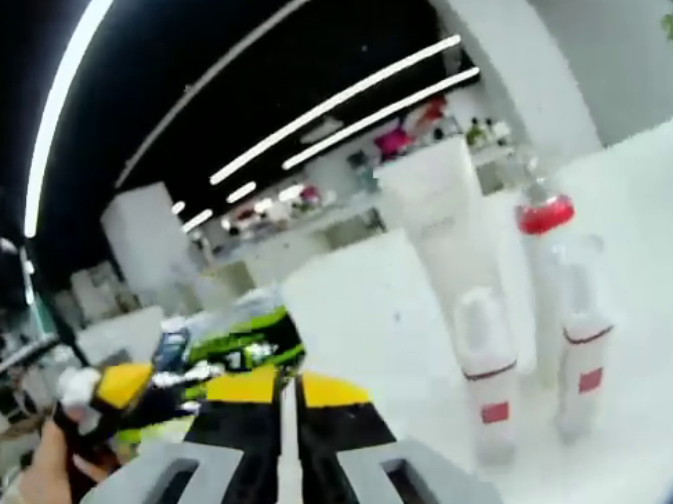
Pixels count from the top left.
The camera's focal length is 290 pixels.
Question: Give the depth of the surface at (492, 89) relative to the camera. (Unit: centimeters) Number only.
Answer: 192.7

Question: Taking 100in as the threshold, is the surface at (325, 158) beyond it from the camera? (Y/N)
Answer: Y

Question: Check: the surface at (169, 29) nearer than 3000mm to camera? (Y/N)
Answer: Y

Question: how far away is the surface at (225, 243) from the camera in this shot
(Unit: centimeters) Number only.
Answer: 425.3

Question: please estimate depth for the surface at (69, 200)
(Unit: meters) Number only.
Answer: 2.841

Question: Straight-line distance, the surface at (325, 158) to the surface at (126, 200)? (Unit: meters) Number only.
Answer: 2.943

